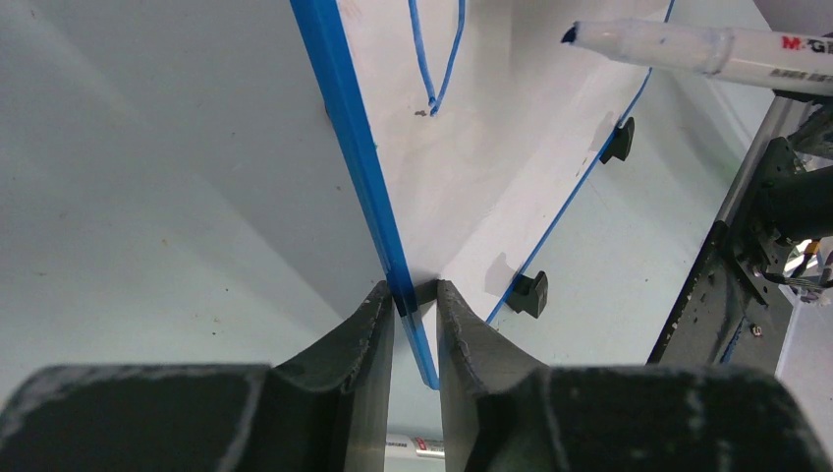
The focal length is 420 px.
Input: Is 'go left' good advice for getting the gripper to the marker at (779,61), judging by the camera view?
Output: no
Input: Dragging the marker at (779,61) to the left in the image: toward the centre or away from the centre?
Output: toward the centre
